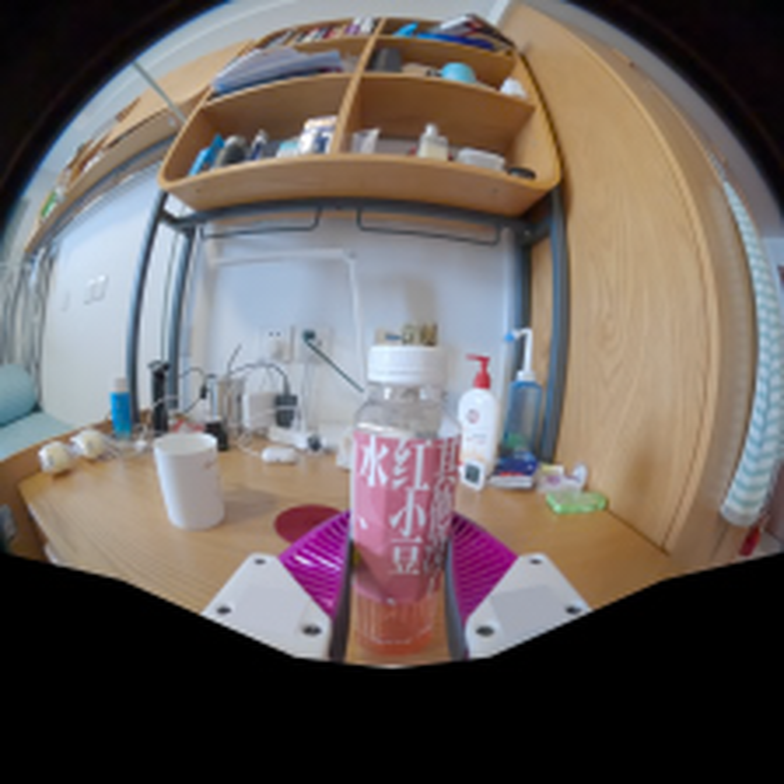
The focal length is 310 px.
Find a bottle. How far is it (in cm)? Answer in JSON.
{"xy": [404, 477], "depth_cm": 10.5}
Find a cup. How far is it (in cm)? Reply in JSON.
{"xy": [187, 463], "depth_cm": 23.2}
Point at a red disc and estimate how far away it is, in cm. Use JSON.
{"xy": [292, 523], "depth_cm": 29.6}
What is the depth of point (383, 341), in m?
0.633
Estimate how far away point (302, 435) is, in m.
0.535
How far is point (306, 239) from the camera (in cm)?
63.6
